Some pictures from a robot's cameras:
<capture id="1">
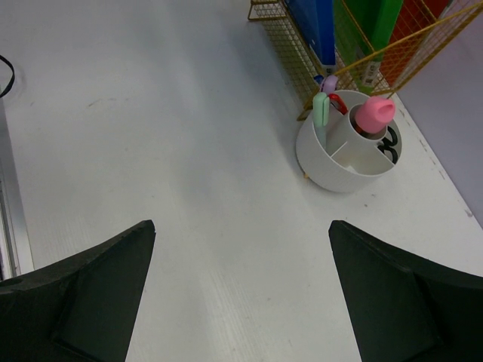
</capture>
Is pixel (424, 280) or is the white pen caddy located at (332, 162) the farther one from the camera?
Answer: The white pen caddy located at (332, 162).
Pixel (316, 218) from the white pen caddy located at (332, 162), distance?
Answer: About 0.105 metres.
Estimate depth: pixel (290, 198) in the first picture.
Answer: About 0.477 metres.
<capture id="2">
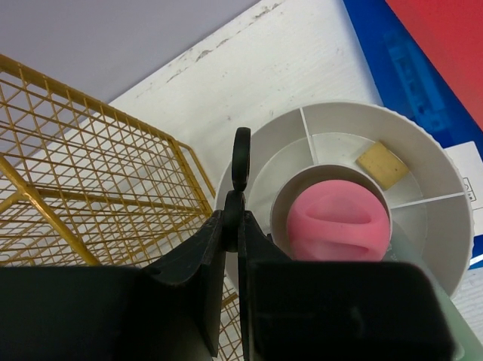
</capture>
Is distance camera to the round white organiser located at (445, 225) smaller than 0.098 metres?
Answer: No.
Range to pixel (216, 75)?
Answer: About 0.309 metres.
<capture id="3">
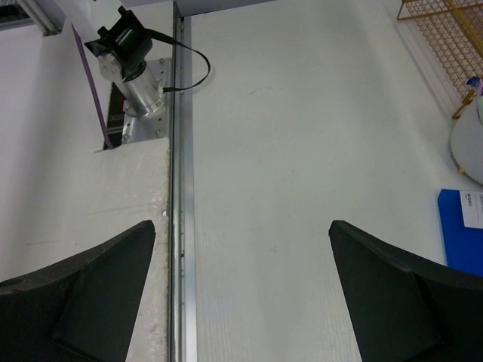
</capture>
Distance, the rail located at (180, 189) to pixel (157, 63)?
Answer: About 0.291 metres.
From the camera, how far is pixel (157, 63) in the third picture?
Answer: About 0.603 metres.
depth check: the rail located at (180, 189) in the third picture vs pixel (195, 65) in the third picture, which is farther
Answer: Pixel (195, 65) in the third picture.
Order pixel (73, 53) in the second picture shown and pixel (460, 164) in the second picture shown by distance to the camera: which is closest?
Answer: Pixel (460, 164) in the second picture shown.
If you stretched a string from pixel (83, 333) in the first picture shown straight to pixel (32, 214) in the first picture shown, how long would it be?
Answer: About 0.383 metres.
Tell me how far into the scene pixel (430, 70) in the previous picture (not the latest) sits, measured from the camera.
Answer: About 0.241 metres.
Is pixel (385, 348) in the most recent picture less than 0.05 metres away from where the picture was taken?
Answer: No.
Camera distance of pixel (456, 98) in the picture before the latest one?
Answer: About 0.234 metres.
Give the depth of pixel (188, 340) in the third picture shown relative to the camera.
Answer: About 0.384 metres.
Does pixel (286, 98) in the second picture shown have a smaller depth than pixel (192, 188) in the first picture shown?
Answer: Yes.
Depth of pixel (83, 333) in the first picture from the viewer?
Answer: About 0.084 metres.
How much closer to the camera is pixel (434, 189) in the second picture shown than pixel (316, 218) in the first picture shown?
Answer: 0.300 metres.
